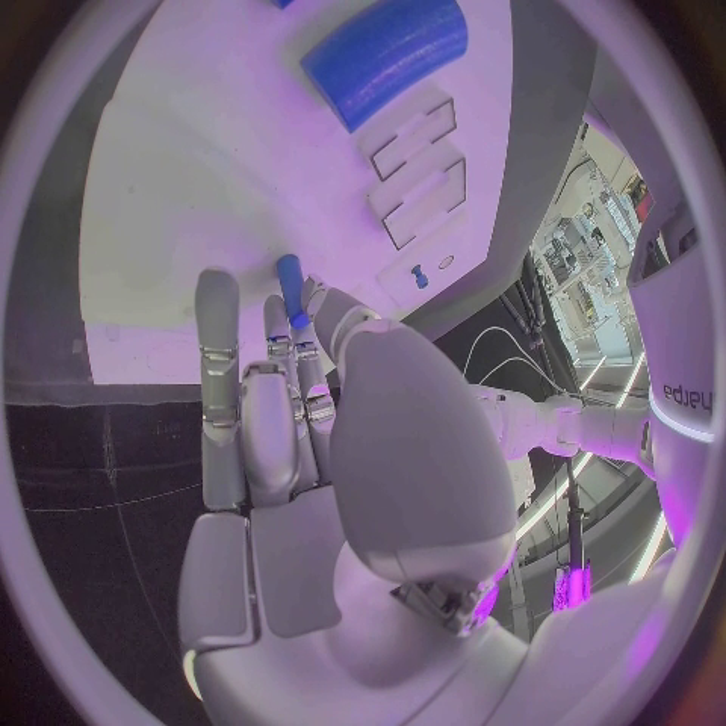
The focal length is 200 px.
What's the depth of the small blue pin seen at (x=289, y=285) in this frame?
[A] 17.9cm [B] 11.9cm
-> [B]
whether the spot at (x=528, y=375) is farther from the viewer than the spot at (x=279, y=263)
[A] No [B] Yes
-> [B]
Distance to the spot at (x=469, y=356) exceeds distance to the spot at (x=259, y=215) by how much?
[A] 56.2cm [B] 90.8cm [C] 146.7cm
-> [A]
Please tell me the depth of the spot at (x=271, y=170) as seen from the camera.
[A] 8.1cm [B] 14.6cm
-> [A]
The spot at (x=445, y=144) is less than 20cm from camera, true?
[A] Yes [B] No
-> [A]
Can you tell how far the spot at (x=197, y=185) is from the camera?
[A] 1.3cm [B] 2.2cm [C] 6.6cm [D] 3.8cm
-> [C]
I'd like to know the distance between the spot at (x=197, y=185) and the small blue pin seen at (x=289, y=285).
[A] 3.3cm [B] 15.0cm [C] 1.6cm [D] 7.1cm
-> [D]
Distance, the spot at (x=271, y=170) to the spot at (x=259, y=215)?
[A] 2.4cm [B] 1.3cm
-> [A]
